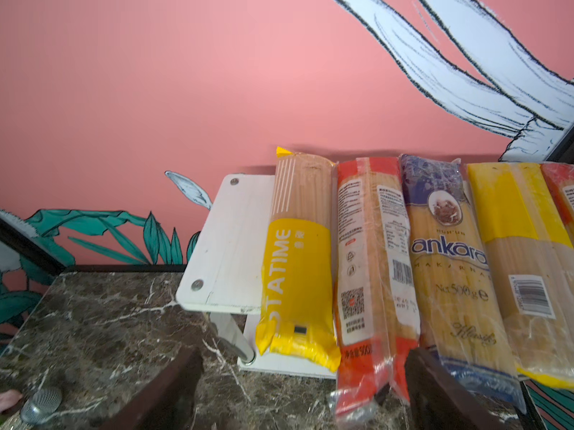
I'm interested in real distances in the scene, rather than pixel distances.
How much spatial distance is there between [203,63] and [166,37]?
52 millimetres

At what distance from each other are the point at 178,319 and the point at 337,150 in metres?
0.530

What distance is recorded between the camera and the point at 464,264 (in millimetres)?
217

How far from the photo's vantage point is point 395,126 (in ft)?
1.371

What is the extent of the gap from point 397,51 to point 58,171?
672 millimetres

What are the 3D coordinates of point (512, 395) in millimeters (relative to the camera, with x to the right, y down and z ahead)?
(165, 123, 160)

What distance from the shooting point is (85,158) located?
506mm

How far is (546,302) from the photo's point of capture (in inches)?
7.42

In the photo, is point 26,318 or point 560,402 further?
point 26,318

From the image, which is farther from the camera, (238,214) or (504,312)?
(238,214)

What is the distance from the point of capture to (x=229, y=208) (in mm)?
337

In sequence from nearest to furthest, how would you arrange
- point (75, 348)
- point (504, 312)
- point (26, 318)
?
point (504, 312)
point (75, 348)
point (26, 318)

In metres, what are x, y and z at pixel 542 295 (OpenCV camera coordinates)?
(0.222, 0.065, 0.192)

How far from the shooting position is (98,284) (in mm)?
691

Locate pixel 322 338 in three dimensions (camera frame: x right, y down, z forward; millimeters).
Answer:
(29, 94, 190)

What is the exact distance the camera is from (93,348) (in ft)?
1.902

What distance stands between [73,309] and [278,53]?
2.476 feet

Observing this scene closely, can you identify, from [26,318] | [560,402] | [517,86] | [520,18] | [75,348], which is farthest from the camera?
[26,318]

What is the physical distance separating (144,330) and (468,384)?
2.153 ft

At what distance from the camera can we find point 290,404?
468 mm

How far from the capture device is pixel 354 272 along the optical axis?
0.722 ft

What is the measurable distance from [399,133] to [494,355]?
0.351 meters

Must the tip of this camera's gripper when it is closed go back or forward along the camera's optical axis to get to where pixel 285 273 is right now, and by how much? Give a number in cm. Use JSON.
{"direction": "forward", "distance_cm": 12.6}

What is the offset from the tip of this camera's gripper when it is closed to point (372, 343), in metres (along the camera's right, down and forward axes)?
(0.058, 0.035, 0.078)

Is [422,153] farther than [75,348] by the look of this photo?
No

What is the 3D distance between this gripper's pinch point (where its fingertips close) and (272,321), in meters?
0.103

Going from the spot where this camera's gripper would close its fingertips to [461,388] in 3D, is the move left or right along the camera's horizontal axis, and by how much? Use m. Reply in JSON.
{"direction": "right", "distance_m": 0.042}
